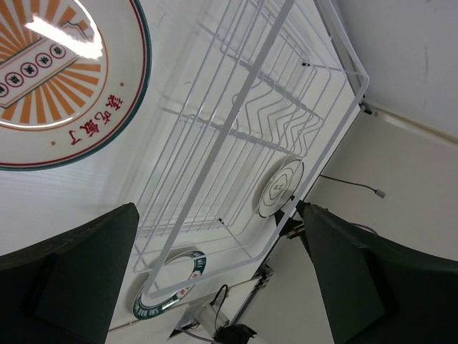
Prompt: Determine the axial distance between the fingertips and the dish rack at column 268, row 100. Give it in cm. Reply in plain English.
Response: About 34.1 cm, forward only.

Prompt: Please say whether the dish rack lies to the right of the robot's hand. (yes/no)
Response: Yes.

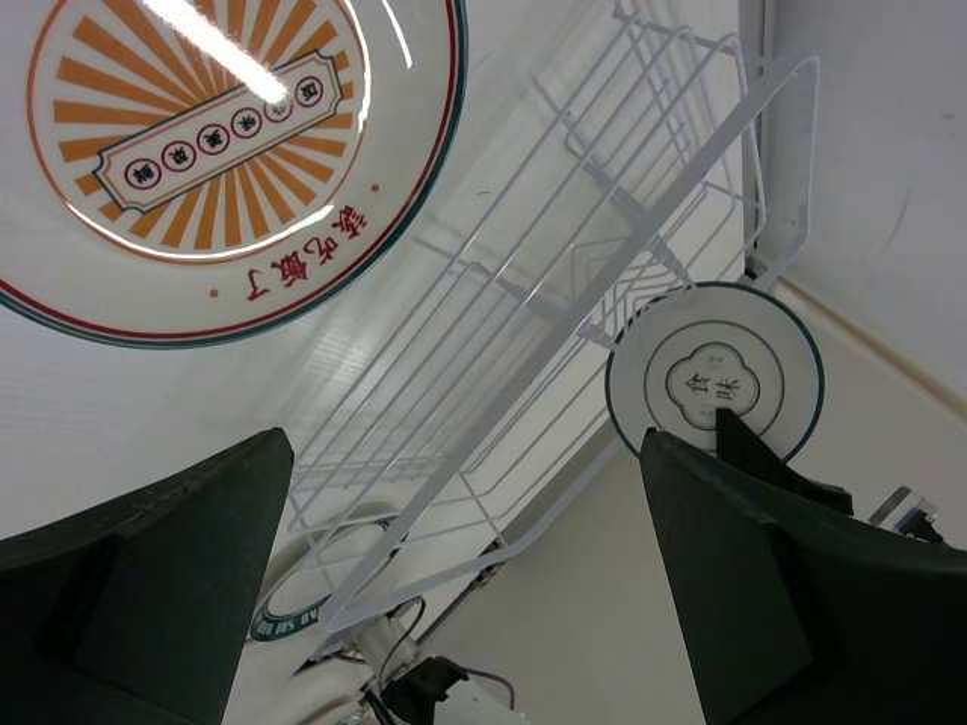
Prompt: Determine the axial distance between the fingertips and the dish rack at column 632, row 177. Give it in cm. Reply in plain English.
Response: About 33.3 cm, forward only.

Prompt: Please say whether the dish rack lies to the right of the robot's hand. (yes/no)
Response: Yes.

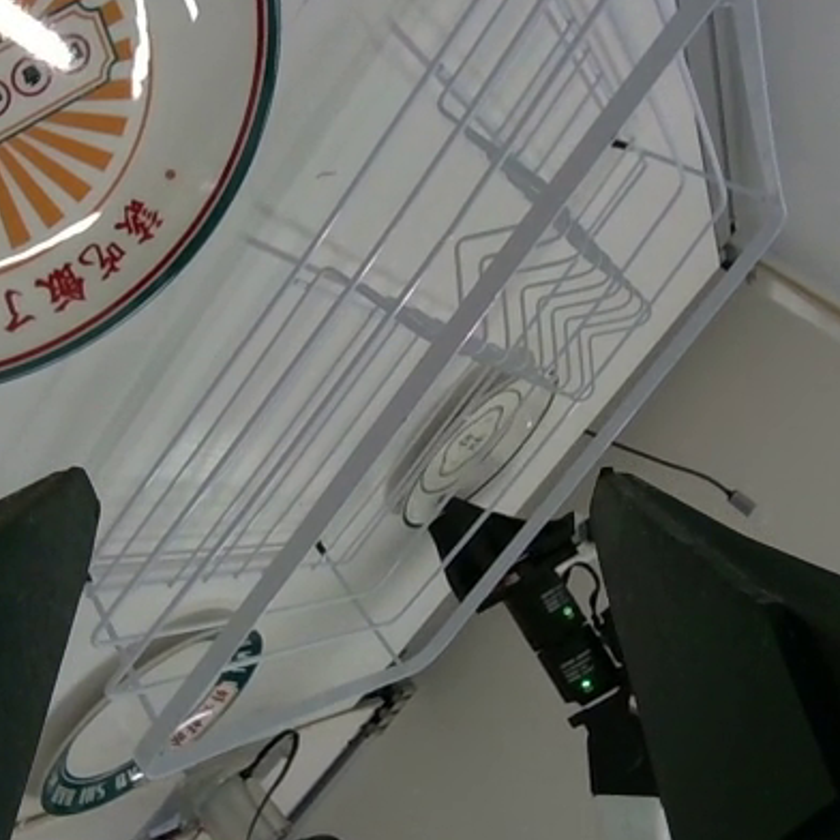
Prompt: Determine the axial distance between the fingertips and the dish rack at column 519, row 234. Give it in cm. Reply in plain English.
Response: About 15.7 cm, forward only.

Prompt: Please say whether the dish rack lies to the right of the robot's hand. (yes/no)
Response: Yes.

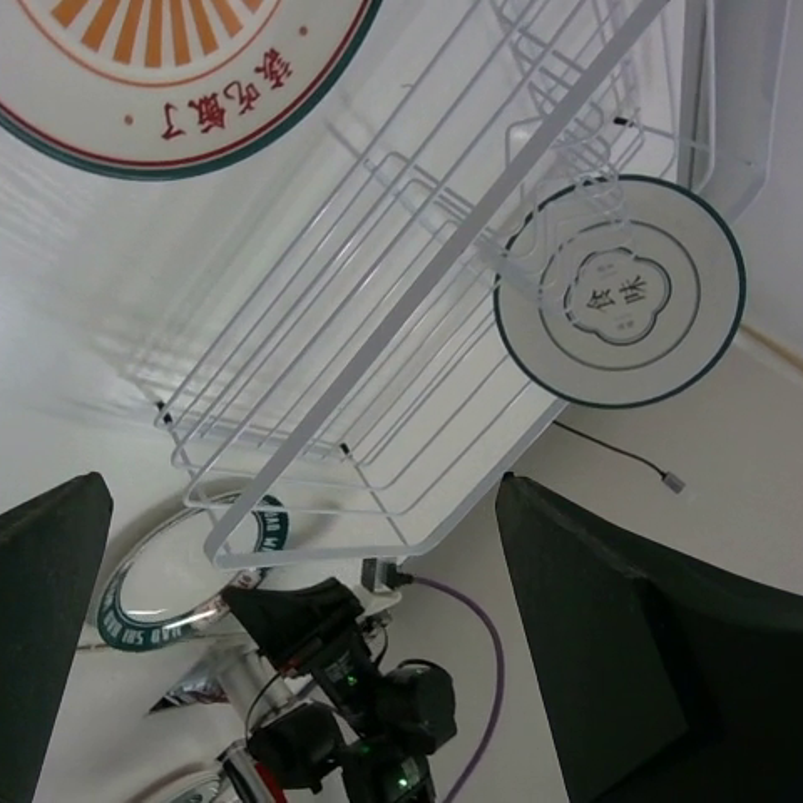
Prompt: Determine the axial distance between the fingertips and the blue-green rimmed plate at column 119, row 87. Give it in cm. Reply in plain English.
Response: About 18.0 cm, forward only.

Prompt: Please say whether the blue-green rimmed plate at column 119, row 87 lies to the right of the robot's hand. (yes/no)
Response: No.

